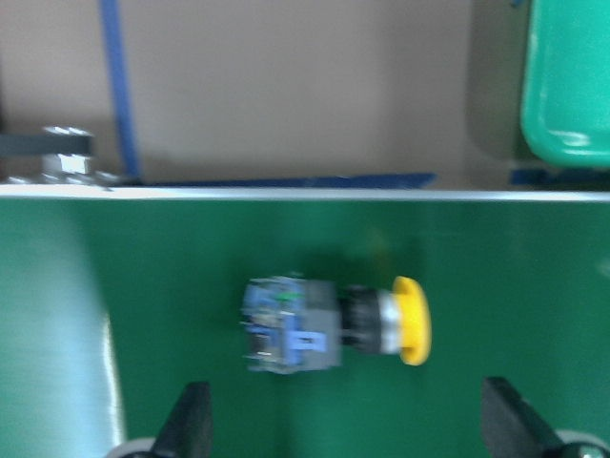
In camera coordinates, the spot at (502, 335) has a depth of 23.0 centimeters.
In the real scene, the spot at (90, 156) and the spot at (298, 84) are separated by 12.3 centimeters, point to point.
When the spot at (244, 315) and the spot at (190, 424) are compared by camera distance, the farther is the spot at (244, 315).
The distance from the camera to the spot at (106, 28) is 24.5 centimeters.
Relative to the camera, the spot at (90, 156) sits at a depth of 21.9 centimeters.
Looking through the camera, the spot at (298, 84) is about 26.4 centimeters away.
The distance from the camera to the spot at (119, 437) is 21.8 centimeters.
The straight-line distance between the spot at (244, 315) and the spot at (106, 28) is 17.7 centimeters.
